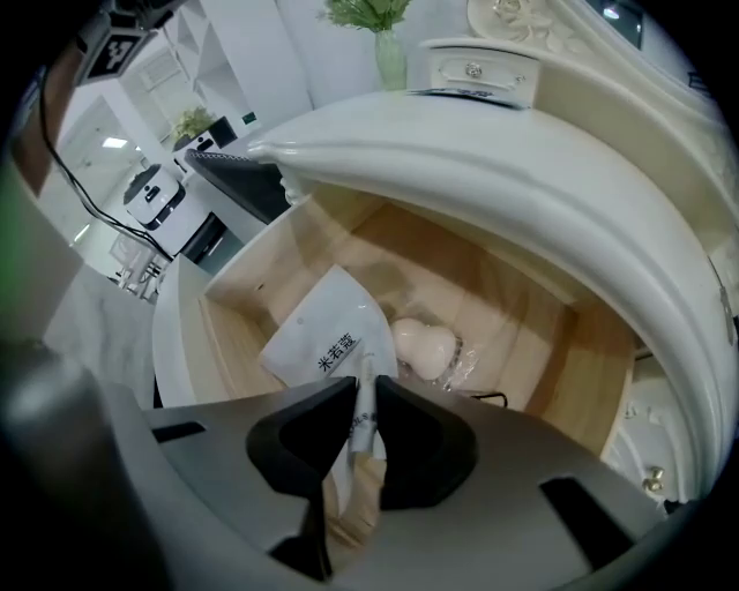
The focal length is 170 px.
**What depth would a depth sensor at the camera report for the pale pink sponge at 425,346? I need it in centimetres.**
13.1 cm.

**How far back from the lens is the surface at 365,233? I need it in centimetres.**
21.6 cm.

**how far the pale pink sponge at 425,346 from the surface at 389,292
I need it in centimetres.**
6.9 cm.

